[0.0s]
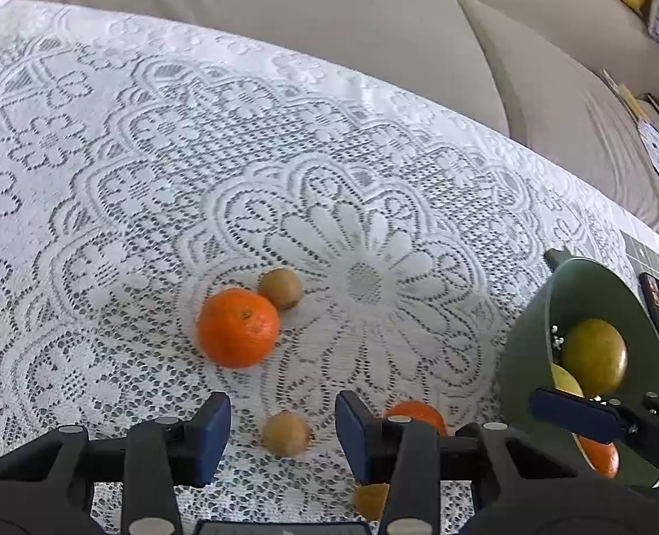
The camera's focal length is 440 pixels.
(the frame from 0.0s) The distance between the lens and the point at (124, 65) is fourteen inches.
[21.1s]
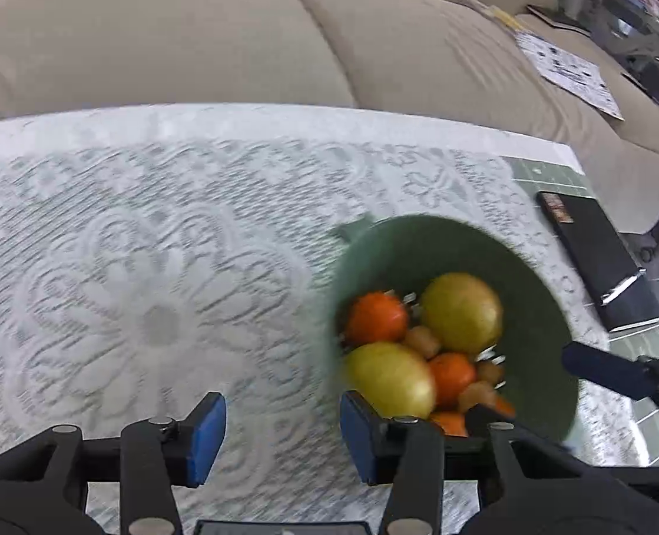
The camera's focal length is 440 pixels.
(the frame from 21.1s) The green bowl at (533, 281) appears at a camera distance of thirteen inches.
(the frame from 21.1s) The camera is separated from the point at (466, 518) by eleven inches.
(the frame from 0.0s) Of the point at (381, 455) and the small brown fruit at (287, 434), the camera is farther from the small brown fruit at (287, 434).
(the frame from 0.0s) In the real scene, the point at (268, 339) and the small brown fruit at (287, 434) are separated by two inches, point to point.
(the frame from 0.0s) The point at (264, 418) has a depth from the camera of ten inches.
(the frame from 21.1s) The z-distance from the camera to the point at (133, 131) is seventeen inches.
